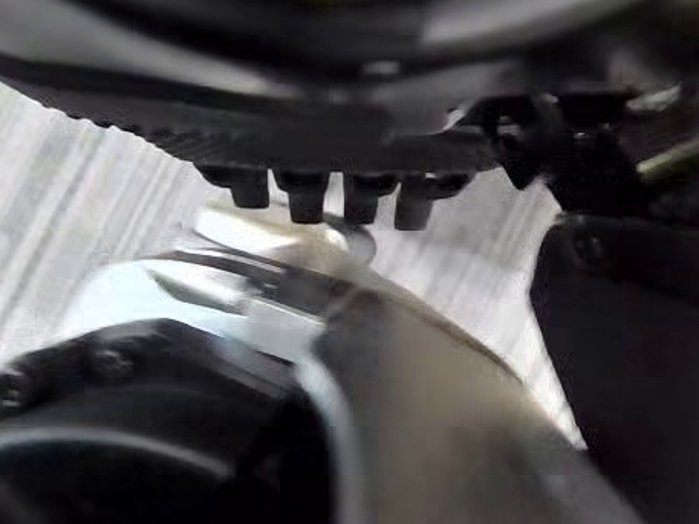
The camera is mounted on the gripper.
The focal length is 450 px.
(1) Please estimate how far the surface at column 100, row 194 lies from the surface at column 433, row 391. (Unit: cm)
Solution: 56.4 cm.
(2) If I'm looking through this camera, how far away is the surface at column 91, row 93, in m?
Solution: 0.053 m.
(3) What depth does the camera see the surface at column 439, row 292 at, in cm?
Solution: 61.7 cm.
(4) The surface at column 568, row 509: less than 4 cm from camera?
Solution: No.
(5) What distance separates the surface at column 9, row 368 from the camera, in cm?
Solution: 8.2 cm.
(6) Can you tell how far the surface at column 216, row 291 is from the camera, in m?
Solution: 0.116 m.
